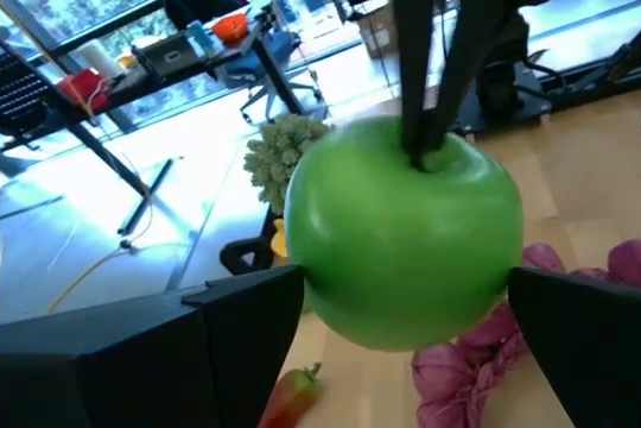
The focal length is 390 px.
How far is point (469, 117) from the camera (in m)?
0.597
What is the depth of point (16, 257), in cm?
280.8
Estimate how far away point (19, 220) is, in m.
3.288
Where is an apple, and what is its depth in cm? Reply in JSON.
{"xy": [400, 232], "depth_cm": 10.1}
